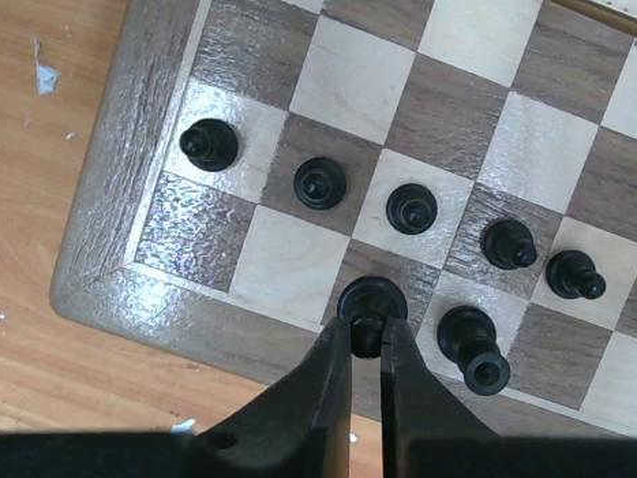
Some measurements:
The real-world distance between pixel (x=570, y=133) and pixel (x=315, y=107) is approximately seventy-nine millimetres.
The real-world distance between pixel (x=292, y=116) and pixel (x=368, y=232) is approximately forty-two millimetres.
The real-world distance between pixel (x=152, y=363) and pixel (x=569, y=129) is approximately one hundred sixty-seven millimetres.
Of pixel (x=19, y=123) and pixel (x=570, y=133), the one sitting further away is pixel (x=19, y=123).
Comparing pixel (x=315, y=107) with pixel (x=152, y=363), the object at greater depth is pixel (x=152, y=363).
